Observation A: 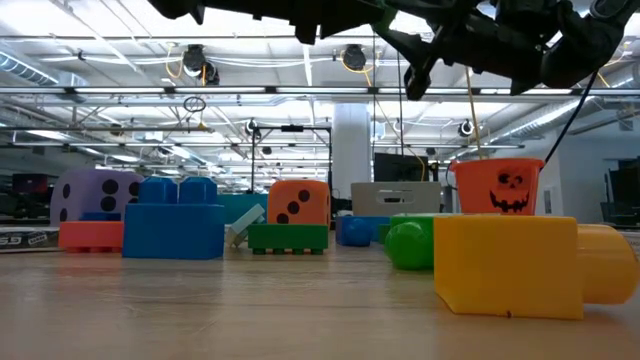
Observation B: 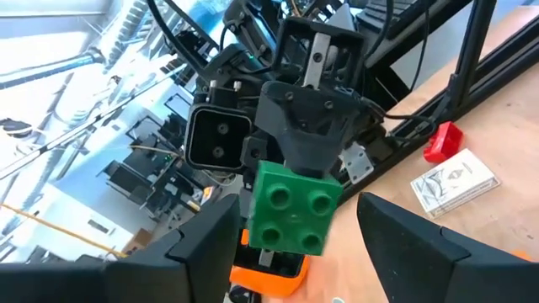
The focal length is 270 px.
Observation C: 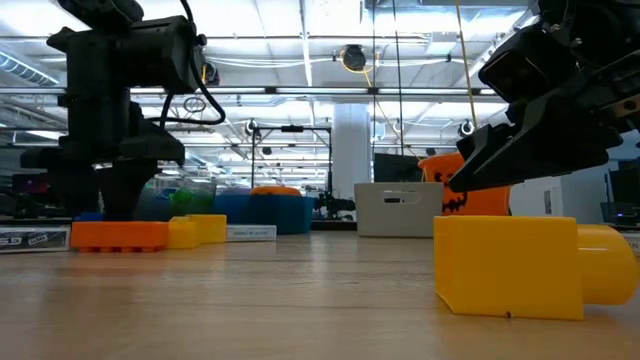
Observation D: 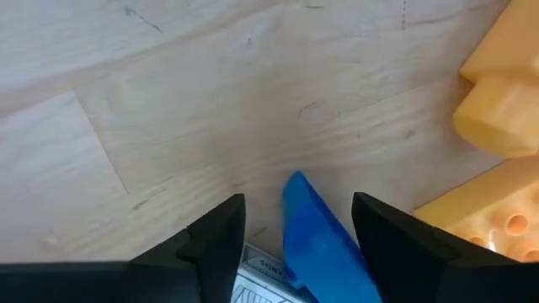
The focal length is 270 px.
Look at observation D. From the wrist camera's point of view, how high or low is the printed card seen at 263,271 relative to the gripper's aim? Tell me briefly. Approximately 3.1 cm down.
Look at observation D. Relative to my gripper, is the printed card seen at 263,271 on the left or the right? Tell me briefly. From what I can see, left.
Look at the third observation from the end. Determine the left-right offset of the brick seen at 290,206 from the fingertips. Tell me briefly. Roughly 0.3 cm left.
